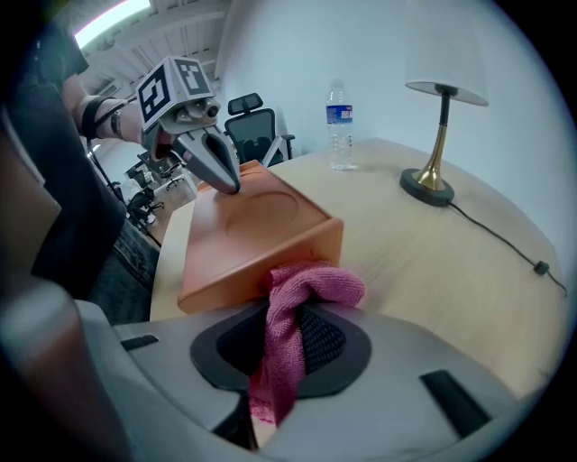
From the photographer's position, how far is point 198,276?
9.0 centimetres

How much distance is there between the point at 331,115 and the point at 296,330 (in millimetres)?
386

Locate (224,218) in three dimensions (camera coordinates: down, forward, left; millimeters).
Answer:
(-12, 147, 71)

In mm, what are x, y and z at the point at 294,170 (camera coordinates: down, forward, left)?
(-178, 389, -24)

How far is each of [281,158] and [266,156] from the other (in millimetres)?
154

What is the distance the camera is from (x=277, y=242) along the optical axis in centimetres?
10.4

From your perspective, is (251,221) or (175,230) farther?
(175,230)

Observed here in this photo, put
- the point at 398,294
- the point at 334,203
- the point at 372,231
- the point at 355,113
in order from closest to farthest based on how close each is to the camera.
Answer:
1. the point at 398,294
2. the point at 372,231
3. the point at 334,203
4. the point at 355,113

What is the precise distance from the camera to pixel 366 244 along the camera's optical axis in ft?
0.55

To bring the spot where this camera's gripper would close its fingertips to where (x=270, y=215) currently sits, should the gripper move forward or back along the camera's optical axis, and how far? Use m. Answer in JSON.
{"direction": "forward", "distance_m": 0.026}

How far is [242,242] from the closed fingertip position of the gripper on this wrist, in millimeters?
52

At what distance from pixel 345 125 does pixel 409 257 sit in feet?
1.00

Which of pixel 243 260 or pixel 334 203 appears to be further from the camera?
pixel 334 203

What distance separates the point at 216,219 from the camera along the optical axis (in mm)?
149

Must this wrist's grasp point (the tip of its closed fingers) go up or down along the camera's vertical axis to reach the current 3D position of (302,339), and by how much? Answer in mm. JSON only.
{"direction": "down", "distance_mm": 28}

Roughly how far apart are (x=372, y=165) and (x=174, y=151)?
45.4cm

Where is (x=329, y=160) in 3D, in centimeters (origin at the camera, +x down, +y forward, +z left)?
(-22.5, 40.3, -14.1)

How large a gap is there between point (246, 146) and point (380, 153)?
50.32 inches

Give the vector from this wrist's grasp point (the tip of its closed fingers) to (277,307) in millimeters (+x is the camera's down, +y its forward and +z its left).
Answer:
(-1, -24, -1)

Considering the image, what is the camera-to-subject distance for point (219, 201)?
18.2cm

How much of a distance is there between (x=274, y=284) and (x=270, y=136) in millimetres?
1508

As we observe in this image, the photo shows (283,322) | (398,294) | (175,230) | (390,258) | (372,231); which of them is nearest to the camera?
(283,322)

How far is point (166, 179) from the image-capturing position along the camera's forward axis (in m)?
3.40

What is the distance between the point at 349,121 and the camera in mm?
250

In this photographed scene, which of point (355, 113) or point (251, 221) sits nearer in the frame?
point (251, 221)

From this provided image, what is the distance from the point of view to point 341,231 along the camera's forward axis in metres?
0.10

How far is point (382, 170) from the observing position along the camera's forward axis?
12.18 inches
